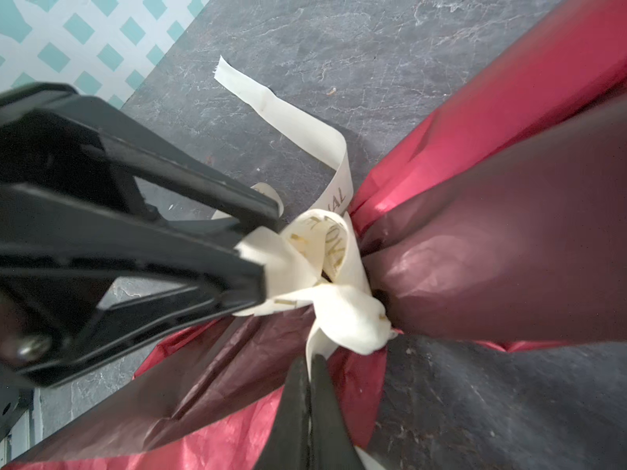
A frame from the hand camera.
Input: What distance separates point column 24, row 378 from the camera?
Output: 7.9 centimetres
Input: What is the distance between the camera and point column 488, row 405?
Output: 12.7 centimetres
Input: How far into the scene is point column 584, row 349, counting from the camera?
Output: 11.9 centimetres
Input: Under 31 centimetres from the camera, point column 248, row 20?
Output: no
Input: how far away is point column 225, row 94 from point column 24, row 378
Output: 33.0 centimetres
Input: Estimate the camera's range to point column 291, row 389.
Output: 7.8 centimetres
